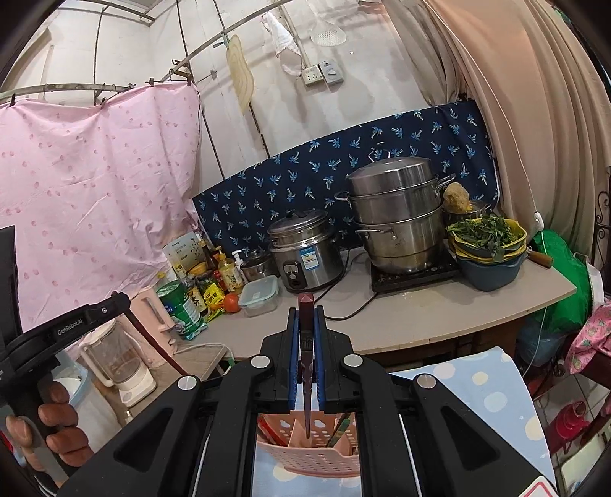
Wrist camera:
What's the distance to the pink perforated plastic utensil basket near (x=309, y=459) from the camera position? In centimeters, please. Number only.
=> 24.2
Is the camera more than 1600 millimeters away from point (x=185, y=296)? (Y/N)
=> N
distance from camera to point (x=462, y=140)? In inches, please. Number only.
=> 27.3
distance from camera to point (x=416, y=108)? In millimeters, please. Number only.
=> 844
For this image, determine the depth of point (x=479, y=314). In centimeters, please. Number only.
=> 45.5
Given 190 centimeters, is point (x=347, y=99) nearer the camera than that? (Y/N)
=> Y
